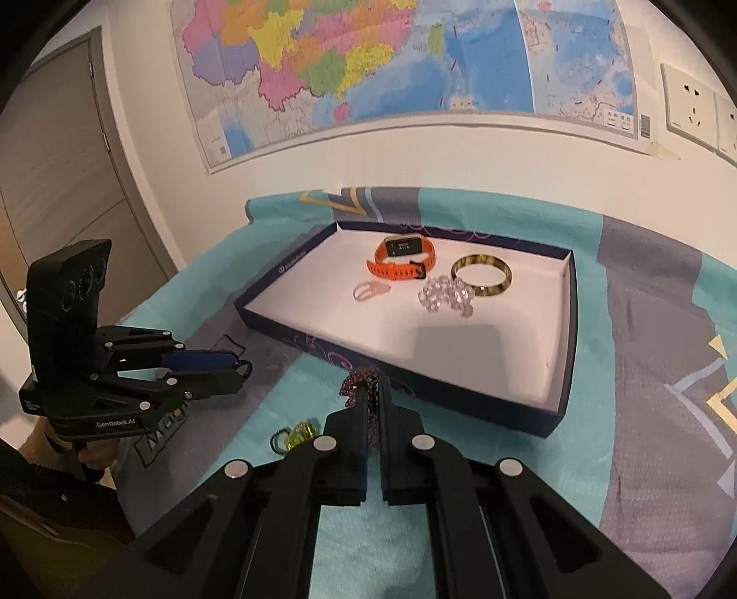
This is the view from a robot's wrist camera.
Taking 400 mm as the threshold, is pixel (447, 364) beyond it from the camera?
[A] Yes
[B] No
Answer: [B] No
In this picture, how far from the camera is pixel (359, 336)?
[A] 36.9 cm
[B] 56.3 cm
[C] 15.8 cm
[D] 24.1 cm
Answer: [D] 24.1 cm
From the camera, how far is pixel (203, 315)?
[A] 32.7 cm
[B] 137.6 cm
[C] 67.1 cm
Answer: [A] 32.7 cm
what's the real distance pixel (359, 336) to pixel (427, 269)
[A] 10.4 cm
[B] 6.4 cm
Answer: [A] 10.4 cm
